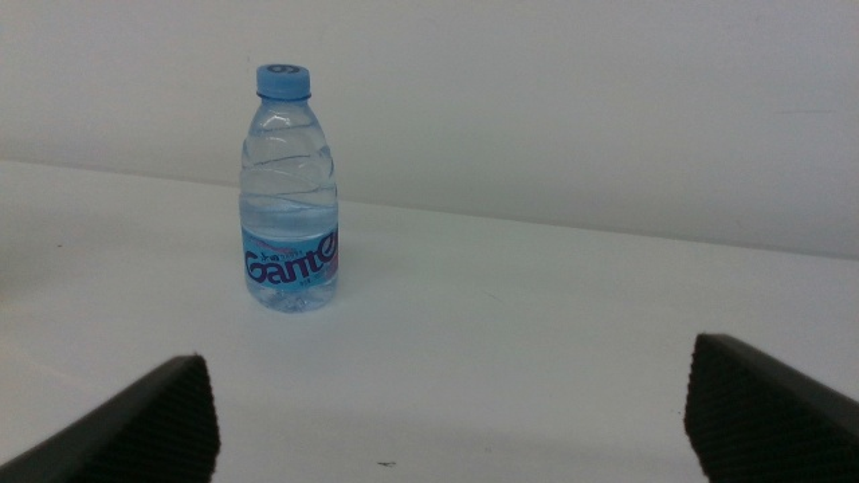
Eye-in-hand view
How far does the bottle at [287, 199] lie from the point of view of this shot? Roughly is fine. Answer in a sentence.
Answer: Its depth is about 386 mm.
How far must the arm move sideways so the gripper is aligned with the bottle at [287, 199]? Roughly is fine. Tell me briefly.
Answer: For the bottle at [287, 199]: 96 mm left.
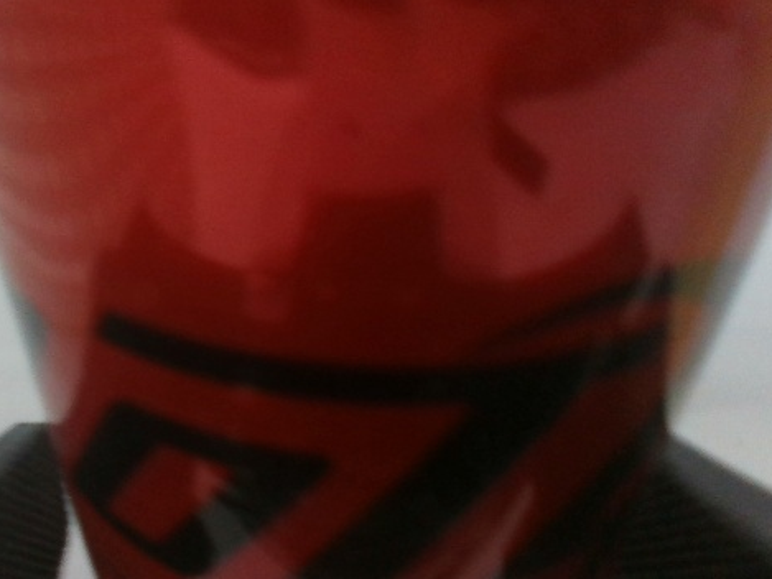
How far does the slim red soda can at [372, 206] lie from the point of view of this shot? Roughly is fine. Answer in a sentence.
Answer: Its depth is about 204 mm.
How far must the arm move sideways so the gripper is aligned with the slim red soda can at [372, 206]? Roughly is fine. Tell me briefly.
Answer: For the slim red soda can at [372, 206]: 21 mm right.
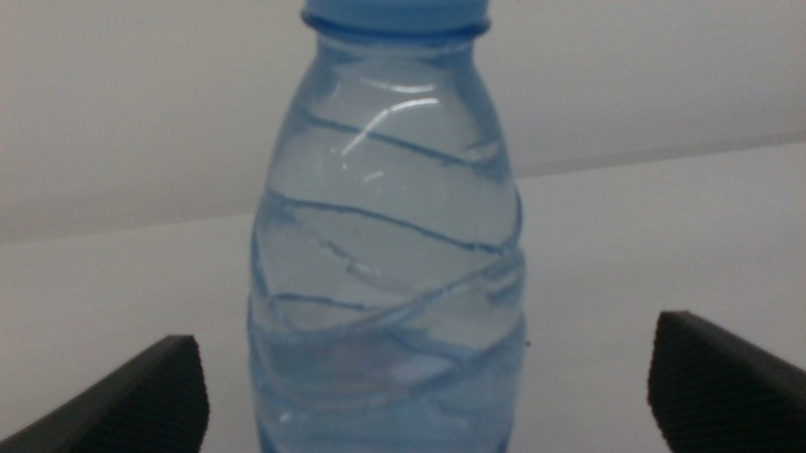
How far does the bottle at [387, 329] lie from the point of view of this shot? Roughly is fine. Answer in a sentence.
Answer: Its depth is about 271 mm.
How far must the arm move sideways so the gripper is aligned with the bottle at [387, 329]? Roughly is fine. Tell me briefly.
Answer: For the bottle at [387, 329]: 12 mm left.
